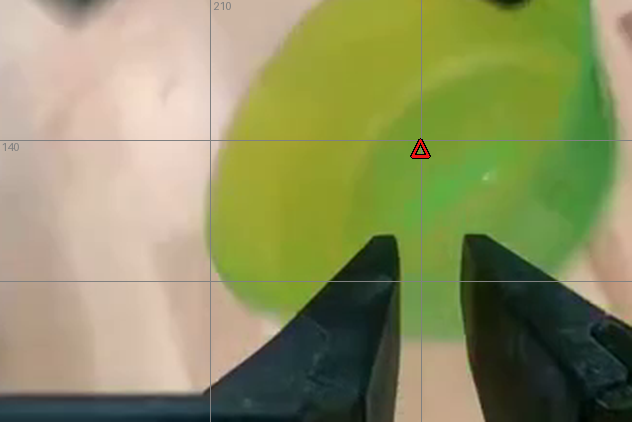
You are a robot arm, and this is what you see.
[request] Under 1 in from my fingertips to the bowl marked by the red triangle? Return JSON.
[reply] {"result": false}
